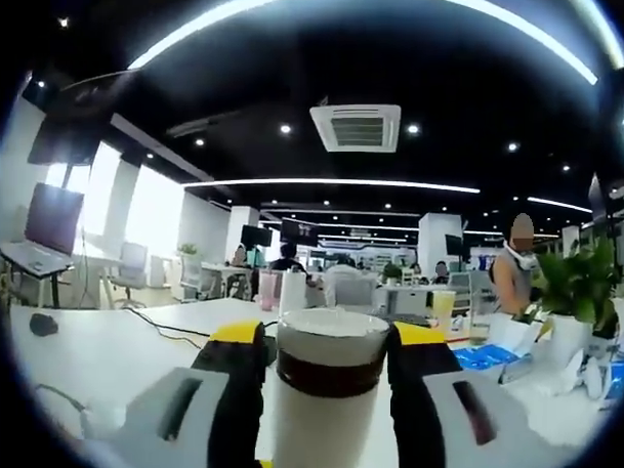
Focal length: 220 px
Query: Find the real distance, not the image one, between pixel x=424, y=180 and pixel x=384, y=299.
A: 1.39 metres B: 0.75 metres C: 2.58 metres D: 0.40 metres
Result: C
Query: Q: distance between pixel x=415, y=228 and pixel x=389, y=132?
A: 3.48 metres B: 1.94 metres
Result: A
Query: Measure the straight-line distance from pixel x=156, y=205 to pixel x=386, y=229.
A: 10.38 metres B: 3.05 metres C: 5.63 metres D: 19.14 metres
Result: C
Query: For this image, determine the depth of pixel x=389, y=132.
A: 2.27 metres B: 1.33 metres
Result: A
Query: From the camera, how far is pixel x=430, y=216?
A: 2.48 metres B: 4.77 metres
Result: B
